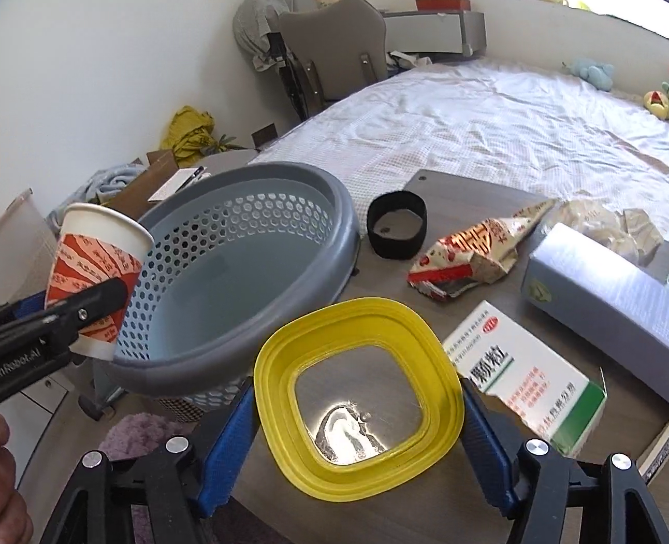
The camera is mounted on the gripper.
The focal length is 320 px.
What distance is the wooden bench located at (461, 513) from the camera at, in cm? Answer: Roughly 10.2cm
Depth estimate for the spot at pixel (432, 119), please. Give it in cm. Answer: Roughly 64.0cm
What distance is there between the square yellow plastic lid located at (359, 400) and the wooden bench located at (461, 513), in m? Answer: Roughly 0.079m
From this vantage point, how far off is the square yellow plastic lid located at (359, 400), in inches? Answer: Roughly 6.2in
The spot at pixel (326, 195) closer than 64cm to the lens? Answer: Yes
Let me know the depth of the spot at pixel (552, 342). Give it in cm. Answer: Roughly 14.7cm
